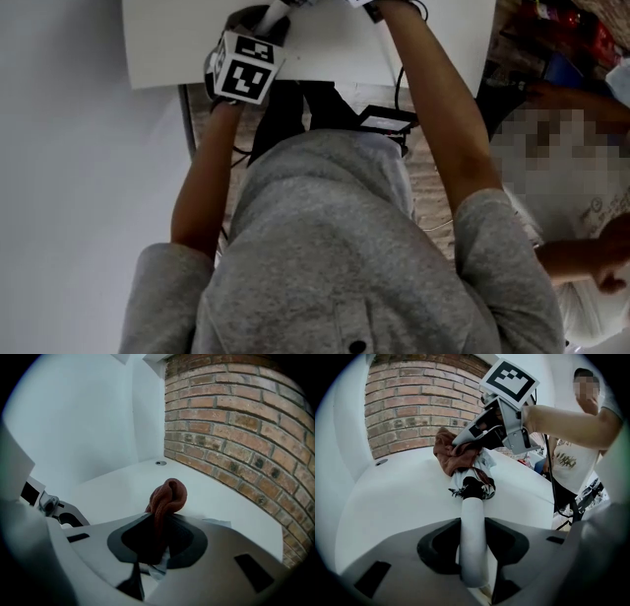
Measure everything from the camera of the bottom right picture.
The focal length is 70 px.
- what depth is the reddish-brown cloth at column 454, row 454 at
Give it in inches. A rough figure will do. Leave out the unit.
= 6
- Less than 4 inches from the camera: is that where pixel column 448, row 491 is?
= No
- What's the camera's distance to pixel column 482, row 548? Give it in inches. A rough figure will do. Leave out the unit.
= 3
- What's the z-distance of pixel column 467, row 535 from the camera? Give it in inches. A rough figure will do. Leave out the unit.
= 3
- Tell me the distance from the viewpoint to pixel column 465, row 440. Give it in inches. A rough figure will do. Leave out the unit.
= 5
- Need to know if pixel column 475, row 539 is further from the camera than pixel column 437, row 466.
= No
- Measure how far pixel column 482, row 548 and the reddish-brown cloth at column 454, row 454 are from each other. Give it in inches. A rough figure will do. Leave out the unit.
= 6
- i need the depth for pixel column 405, row 473
Give it in inches. A rough figure will do. Leave out the unit.
= 7
